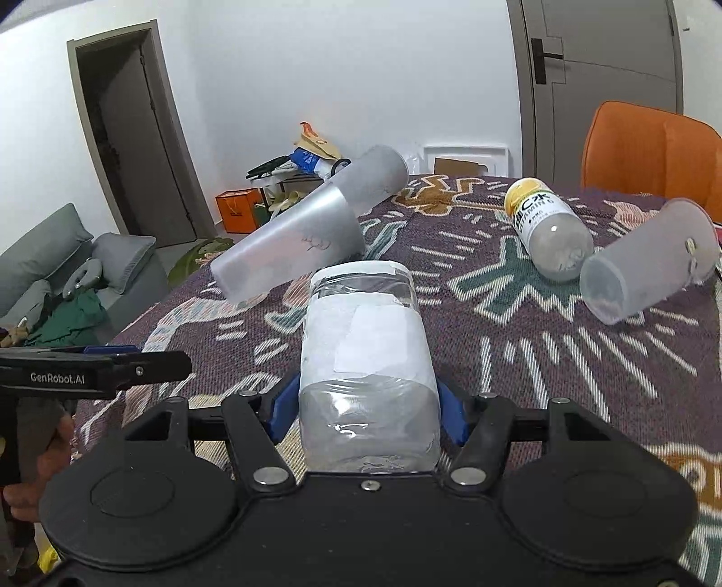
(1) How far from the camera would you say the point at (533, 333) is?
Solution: 0.233 m
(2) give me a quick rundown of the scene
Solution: A gripper is at a table covered with a patterned cloth, with a clear container between its jaws. Translucent cups and a bottle lie on the cloth. Behind the table there are white walls, two doors, a sofa and a chair.
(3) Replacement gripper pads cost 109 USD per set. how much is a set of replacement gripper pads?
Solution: 109 USD
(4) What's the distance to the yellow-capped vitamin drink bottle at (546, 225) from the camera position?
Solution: 0.260 m
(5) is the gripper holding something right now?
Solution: Yes, a clear container.
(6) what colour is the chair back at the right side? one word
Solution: Orange
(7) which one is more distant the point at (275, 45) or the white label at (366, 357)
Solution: the point at (275, 45)
